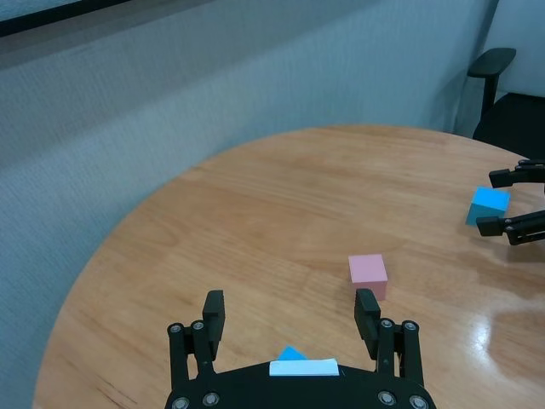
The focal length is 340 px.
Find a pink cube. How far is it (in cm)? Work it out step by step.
Location: (368, 272)
Endpoints: (350, 279), (386, 276)
Size in pixels = √((386 - 350)² + (279 - 276)²) = 36 px
Physical size ≈ 3.1 cm
Distance = focal length · physical size / size in pixels = 340 · 3.1 / 36 = 29.3 cm
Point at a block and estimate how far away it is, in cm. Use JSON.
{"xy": [489, 202], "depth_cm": 33.4}
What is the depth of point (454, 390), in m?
0.24
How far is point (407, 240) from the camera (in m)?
0.35
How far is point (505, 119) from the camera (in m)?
1.07
